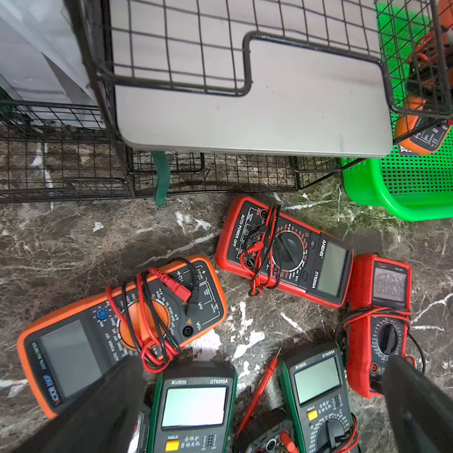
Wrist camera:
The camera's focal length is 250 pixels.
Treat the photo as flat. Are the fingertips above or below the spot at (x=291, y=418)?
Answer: above
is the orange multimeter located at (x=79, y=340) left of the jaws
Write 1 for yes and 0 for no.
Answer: 1
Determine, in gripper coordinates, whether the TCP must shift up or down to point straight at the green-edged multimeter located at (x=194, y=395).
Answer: down
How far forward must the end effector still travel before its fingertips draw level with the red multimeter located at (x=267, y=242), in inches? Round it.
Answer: 8
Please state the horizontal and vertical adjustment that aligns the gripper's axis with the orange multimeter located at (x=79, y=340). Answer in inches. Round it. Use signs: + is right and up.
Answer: -6, -4
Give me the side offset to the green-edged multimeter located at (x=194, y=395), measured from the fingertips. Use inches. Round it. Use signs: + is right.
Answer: -3
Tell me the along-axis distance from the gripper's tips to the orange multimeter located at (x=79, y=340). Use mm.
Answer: 94
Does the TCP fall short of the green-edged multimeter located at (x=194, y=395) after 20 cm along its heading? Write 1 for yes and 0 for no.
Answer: 0
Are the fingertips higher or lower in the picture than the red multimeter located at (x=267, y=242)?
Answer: lower
